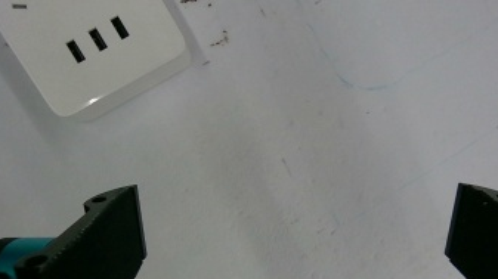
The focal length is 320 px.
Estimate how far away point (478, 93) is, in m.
0.241
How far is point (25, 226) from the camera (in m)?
0.211
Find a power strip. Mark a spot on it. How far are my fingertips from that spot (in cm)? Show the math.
Where the fingertips would meet: at (285, 195), depth ≈ 11.2 cm
Power strip: at (99, 47), depth ≈ 18.1 cm
Forward = object depth - fingertip depth = 18.1 - 11.2 = 6.9 cm
Right of the fingertips ≈ -9.9 cm
Down from the fingertips ≈ -8.0 cm
Straight-line distance = √(forward² + right² + down²) = √(6.9² + (-9.9)² + (-8.0)²) = 14.5 cm
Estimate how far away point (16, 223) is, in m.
0.211
